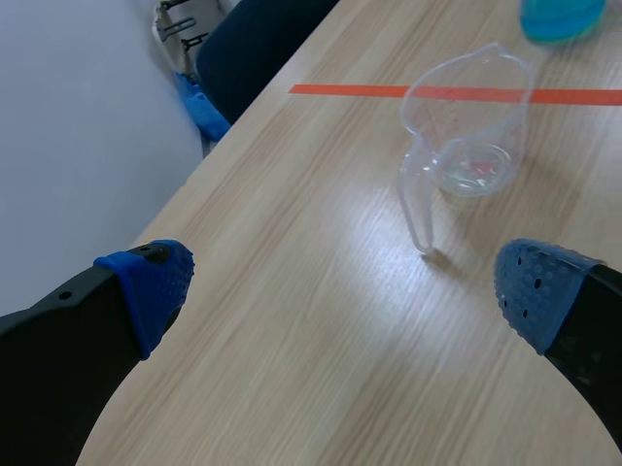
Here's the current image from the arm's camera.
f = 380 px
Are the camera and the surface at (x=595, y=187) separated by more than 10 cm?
yes
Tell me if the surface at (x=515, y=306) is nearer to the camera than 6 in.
yes
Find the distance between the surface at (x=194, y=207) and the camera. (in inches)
Its depth is about 20.4 in.
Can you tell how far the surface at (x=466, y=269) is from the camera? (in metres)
Around 0.300 m.
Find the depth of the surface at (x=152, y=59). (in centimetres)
191.7 cm, roughly.
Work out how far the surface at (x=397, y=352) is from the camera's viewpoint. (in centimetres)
I'd say 28.8 cm.
